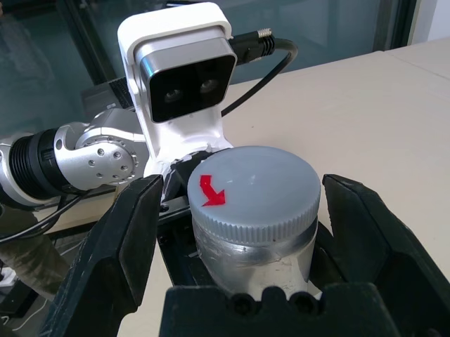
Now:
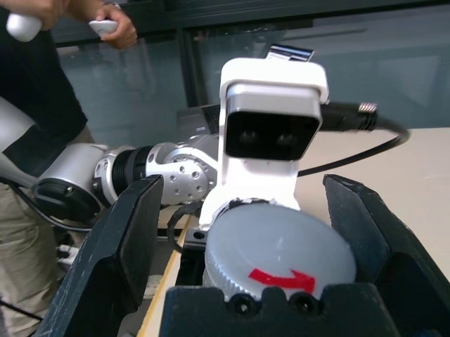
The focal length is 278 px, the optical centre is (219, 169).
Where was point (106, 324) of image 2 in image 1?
on the gripper
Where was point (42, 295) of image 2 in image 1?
out of view
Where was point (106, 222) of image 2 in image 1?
on the gripper
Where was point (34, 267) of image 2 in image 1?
out of view
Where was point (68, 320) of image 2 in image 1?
on the gripper
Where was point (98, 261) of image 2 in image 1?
on the gripper
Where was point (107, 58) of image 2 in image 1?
out of view
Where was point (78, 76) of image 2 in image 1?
out of view
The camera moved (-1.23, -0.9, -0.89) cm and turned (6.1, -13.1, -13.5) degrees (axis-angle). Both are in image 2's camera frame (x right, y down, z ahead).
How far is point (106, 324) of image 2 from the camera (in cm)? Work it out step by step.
Match in image 1: it moves with the camera, so can't triangulate
Depth ~ 7.4 cm
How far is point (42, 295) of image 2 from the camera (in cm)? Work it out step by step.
Match in image 1: out of view, so can't triangulate
Depth ~ 71.6 cm
